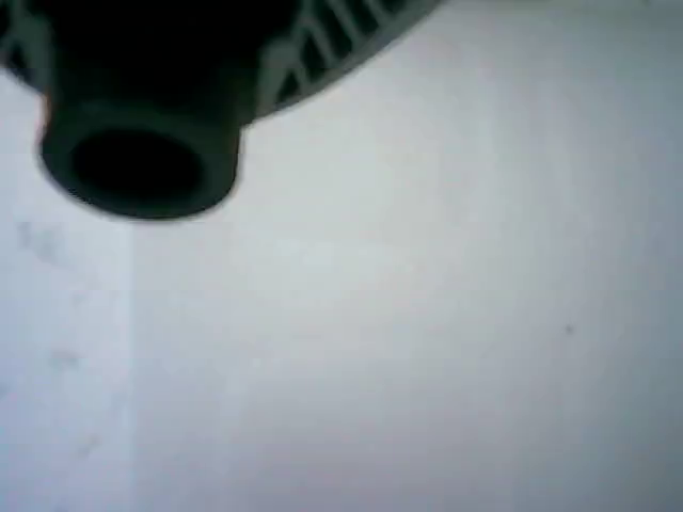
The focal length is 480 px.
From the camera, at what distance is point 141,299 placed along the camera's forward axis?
21.5 centimetres

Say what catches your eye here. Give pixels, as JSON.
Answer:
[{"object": "dark sleeve", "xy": [140, 160]}]

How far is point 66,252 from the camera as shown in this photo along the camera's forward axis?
21.0 centimetres

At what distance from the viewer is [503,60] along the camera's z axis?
21.2 cm

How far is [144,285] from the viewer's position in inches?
8.43
